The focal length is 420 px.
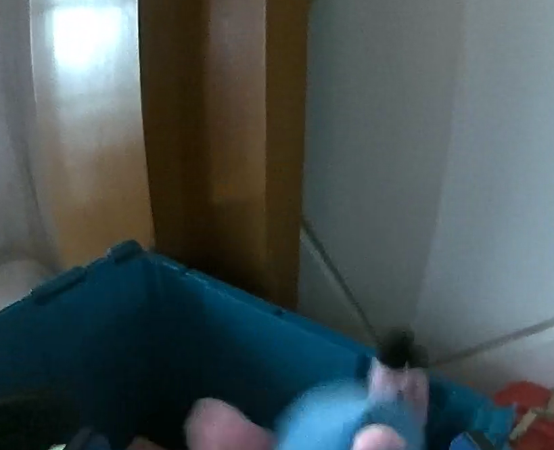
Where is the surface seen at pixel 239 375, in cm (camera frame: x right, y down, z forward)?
(-3.7, 14.3, 37.8)

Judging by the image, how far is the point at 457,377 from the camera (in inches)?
16.25

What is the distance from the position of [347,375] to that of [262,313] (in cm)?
8.7

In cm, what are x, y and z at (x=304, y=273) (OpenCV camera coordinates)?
(3.3, 6.0, 50.8)

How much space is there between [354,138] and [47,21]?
1.479 ft

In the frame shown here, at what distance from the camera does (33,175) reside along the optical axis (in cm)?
103.4

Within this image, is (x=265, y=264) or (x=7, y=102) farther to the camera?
(x=7, y=102)

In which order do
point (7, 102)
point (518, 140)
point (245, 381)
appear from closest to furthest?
point (518, 140), point (245, 381), point (7, 102)

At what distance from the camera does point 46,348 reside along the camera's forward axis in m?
0.363

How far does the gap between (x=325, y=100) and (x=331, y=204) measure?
11.7 cm

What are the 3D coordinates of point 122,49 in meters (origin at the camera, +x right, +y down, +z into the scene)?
(-0.155, -0.186, 0.380)

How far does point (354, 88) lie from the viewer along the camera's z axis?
16.07 inches

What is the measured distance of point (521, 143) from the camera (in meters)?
0.319

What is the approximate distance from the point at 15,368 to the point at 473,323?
0.471 meters

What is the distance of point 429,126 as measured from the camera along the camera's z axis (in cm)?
37.1

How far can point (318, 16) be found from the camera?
0.408m

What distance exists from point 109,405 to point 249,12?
449 mm

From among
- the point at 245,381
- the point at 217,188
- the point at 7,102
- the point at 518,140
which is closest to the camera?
the point at 518,140

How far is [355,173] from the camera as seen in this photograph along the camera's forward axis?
1.434ft

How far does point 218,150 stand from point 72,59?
24.5cm

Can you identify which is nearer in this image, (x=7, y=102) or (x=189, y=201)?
(x=189, y=201)

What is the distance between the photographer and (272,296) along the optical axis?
1.448 ft

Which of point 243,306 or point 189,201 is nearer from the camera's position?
point 243,306
